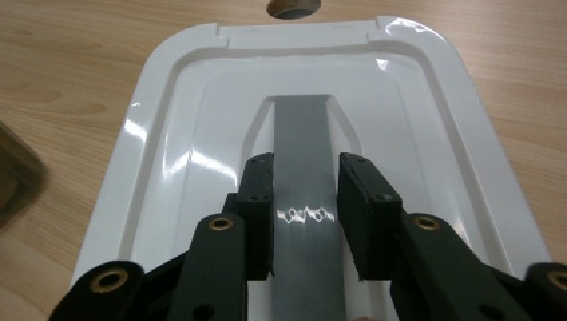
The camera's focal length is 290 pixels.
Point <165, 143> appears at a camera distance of 0.169 metres.
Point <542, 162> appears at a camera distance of 0.144 metres.
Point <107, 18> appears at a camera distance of 0.293 metres.
